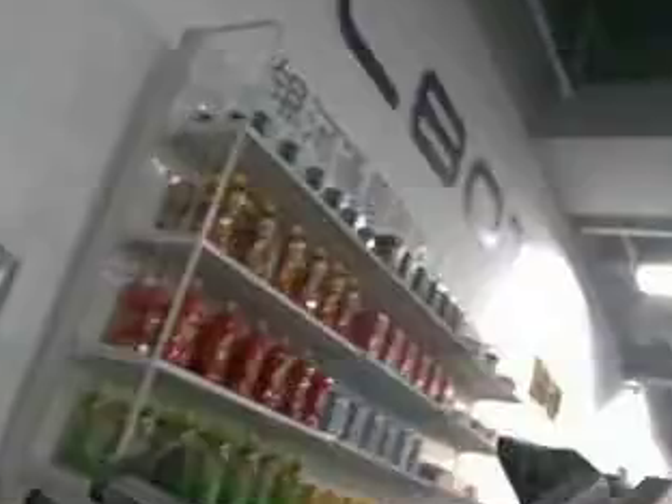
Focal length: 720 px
Compared with the point at <373, 48>, is the point at <278, 205> farther from the camera? Write 1 for yes and 0 for no. 0
Can you tell me which is farther away, the point at <126, 332> or the point at <421, 214>? The point at <421, 214>.
Say which is nearer to the lens: the point at <397, 382> or the point at <526, 268>. the point at <397, 382>
Measure how far the point at <397, 382> and the point at <278, 205> are from each other. ~1.02 m
